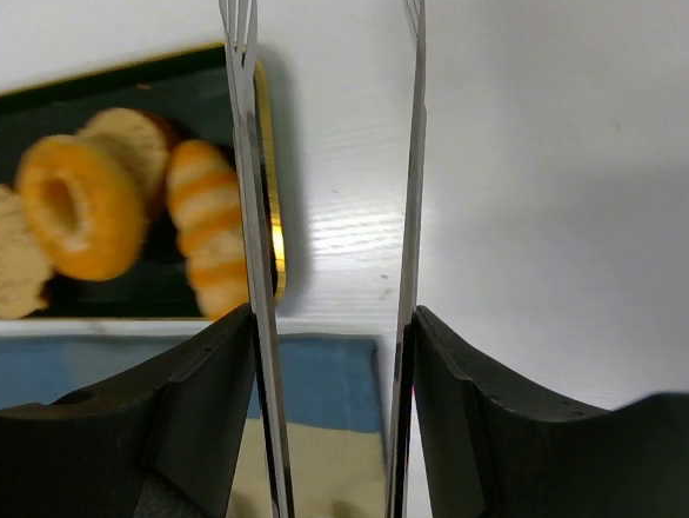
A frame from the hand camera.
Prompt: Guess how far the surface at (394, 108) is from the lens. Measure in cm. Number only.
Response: 28.0

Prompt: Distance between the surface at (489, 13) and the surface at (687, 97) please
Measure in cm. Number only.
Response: 11.1

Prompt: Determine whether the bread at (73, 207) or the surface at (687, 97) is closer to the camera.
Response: surface at (687, 97)

